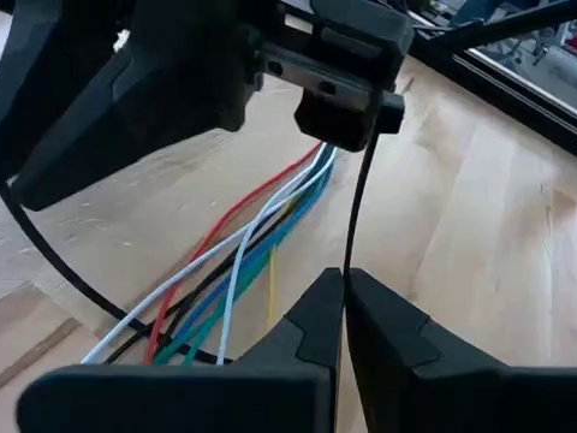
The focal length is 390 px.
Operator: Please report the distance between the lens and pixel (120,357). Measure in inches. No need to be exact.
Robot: Depth: 6 in.
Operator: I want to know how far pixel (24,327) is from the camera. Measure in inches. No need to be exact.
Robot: Estimated at 6 in.
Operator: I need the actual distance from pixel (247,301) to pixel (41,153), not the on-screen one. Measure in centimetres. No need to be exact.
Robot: My estimate is 10 cm.
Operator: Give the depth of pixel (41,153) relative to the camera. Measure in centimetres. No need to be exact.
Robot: 11 cm or so.
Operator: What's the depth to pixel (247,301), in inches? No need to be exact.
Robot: The depth is 7 in.
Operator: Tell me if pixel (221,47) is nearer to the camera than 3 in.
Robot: no
